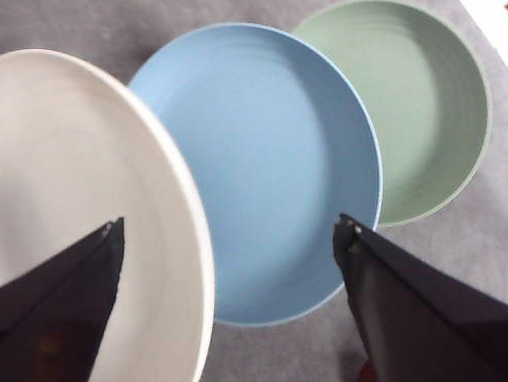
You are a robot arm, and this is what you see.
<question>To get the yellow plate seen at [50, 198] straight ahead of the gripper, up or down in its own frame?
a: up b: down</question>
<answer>b</answer>
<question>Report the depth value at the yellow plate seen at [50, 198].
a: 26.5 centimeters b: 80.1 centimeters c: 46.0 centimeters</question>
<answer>a</answer>
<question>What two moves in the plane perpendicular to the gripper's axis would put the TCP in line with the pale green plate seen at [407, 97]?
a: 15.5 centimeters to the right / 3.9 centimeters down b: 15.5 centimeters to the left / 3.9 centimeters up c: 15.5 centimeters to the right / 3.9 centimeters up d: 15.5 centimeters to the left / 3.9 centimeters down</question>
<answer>a</answer>
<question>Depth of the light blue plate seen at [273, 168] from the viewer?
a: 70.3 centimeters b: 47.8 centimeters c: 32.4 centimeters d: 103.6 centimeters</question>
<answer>c</answer>
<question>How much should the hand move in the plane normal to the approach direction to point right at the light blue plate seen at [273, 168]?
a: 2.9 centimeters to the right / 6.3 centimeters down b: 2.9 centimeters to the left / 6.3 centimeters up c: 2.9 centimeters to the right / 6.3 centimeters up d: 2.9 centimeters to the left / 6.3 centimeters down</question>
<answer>a</answer>
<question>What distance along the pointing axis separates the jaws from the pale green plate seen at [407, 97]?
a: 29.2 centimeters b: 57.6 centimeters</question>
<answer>a</answer>
